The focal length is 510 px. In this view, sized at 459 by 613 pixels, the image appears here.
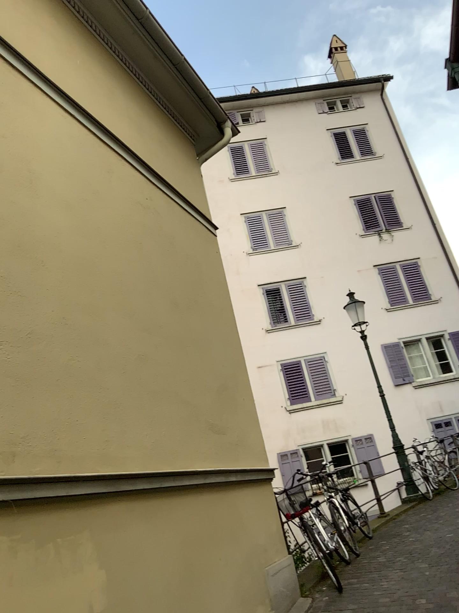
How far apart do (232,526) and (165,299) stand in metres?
1.97

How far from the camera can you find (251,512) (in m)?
4.61

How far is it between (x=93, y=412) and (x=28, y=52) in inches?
106

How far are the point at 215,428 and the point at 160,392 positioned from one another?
901mm

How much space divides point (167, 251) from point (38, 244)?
1838 mm

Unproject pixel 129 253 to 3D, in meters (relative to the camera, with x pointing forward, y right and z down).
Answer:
(4.16, -0.83, -0.41)

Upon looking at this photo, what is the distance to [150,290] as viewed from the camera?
429 cm

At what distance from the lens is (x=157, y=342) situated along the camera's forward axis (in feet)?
13.4

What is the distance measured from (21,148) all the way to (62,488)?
7.06 ft

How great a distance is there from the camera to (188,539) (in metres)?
3.53

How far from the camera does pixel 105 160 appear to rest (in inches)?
171

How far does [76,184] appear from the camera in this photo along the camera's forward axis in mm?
3791

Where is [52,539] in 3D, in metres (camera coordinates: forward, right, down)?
(2.47, -0.86, 1.13)

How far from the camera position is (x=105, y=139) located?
177 inches

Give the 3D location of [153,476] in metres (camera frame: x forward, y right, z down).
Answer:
(3.32, -0.50, 1.11)

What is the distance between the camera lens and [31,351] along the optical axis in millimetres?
2793

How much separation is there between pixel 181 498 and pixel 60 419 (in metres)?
1.25

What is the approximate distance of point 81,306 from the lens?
3.35m
